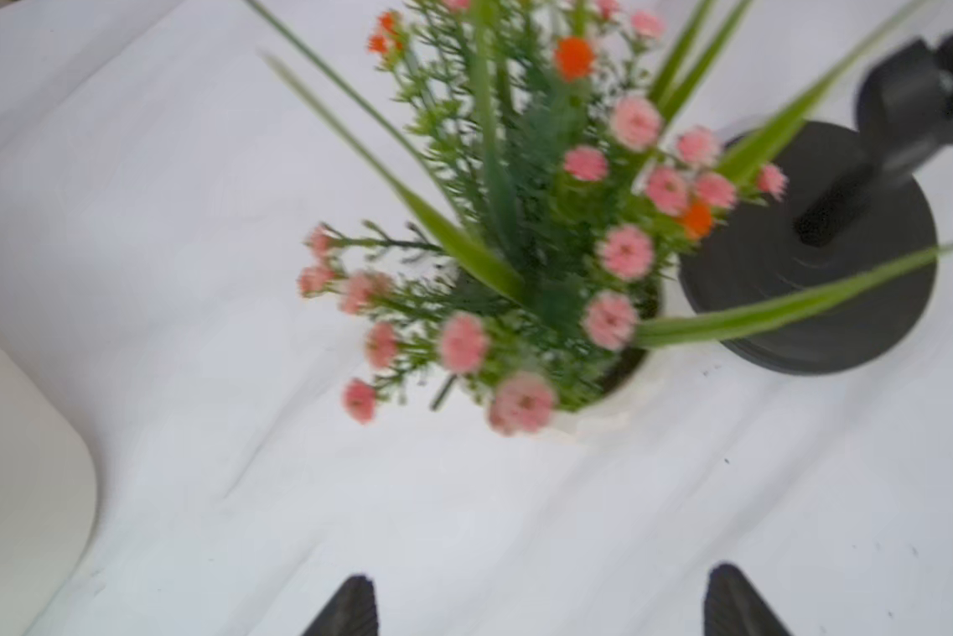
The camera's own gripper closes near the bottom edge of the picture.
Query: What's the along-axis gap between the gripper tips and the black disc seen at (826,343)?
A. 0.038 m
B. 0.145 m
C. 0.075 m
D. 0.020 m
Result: B
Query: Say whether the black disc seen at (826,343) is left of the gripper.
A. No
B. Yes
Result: A
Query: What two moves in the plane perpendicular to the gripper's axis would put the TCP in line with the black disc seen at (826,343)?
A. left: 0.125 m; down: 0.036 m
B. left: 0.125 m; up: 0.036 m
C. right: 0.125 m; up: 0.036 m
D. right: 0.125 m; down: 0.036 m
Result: D
